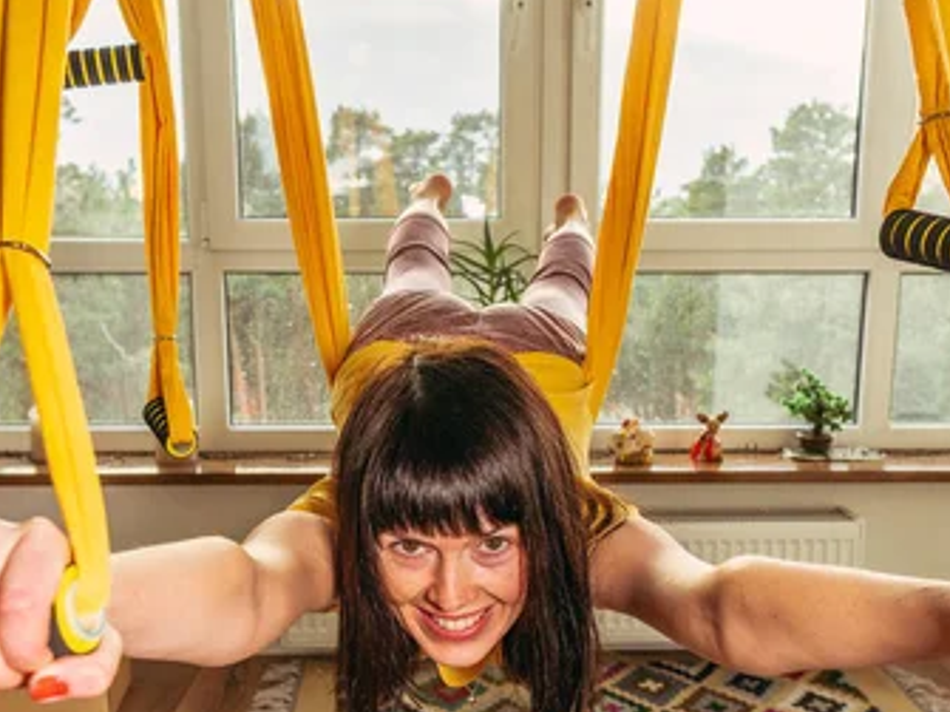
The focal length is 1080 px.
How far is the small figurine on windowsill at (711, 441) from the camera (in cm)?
303.7
